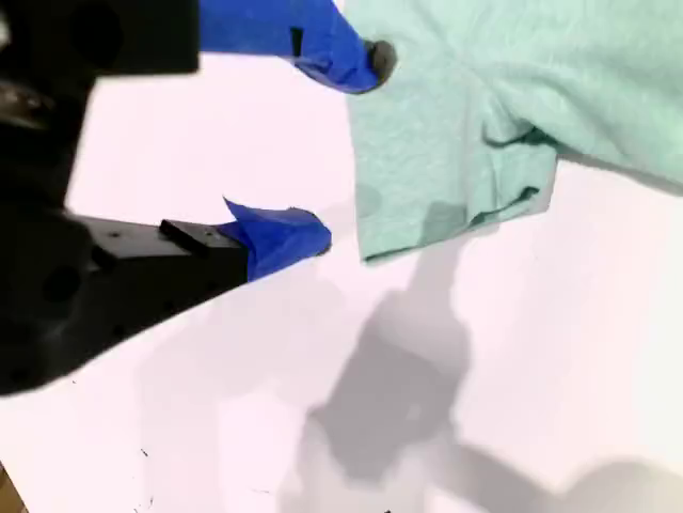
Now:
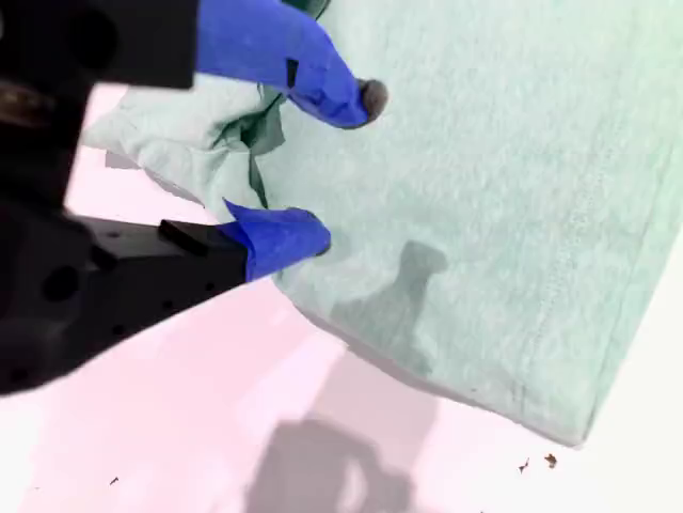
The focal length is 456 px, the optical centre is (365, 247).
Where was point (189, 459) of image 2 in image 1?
out of view
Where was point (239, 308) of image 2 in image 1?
[609, 315]
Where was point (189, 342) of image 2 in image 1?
[504, 355]
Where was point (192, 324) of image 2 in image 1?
[505, 327]
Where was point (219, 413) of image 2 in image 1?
[598, 485]
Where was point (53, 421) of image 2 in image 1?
[292, 422]
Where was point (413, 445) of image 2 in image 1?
out of view
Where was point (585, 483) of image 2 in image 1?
out of view
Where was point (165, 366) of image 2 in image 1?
[464, 383]
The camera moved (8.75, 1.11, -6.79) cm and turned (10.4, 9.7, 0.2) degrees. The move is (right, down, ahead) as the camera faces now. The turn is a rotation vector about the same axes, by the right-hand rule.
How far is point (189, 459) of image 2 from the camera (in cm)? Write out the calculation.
In image 1: out of view, so can't triangulate
Estimated depth ≈ 16.8 cm
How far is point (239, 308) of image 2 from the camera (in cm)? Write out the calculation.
In image 1: (609, 315)
Lens distortion: small
Corrected for the turn = (609, 315) rotated by (-10.4, -9.7, -0.2) degrees = (525, 394)
Parallax in x = 525 − 239 = 286 px
Pixels from centre = 525 − 365 = 160 px
Depth = (focal length × move right − pixels from centre × move ahead) ÷ parallax = (456 × 8.75 − 160 × (-6.79)) ÷ 286 = (3990 − (-1086.4)) ÷ 286 = 5076.4 ÷ 286 = 17.7 cm
